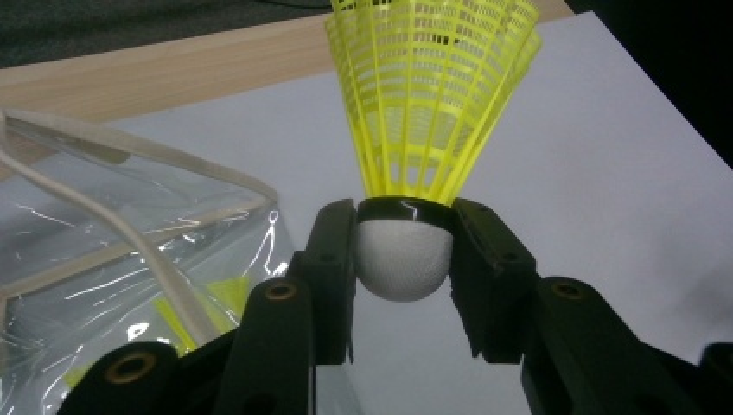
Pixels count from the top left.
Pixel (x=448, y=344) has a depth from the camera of 0.317m.
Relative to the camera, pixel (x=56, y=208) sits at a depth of 0.285m.
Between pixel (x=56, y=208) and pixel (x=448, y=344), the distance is 0.330m.
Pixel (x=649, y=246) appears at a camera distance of 0.407m.
